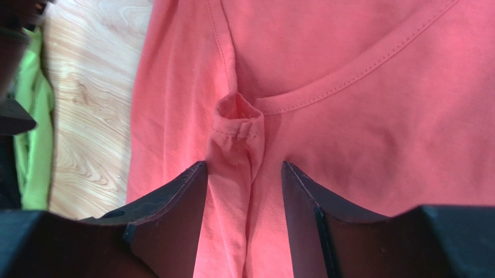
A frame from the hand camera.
Horizontally, the green cloth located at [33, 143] is offset from the gripper to the left.
The approach depth from the fingertips to the green cloth is about 9.2 cm.
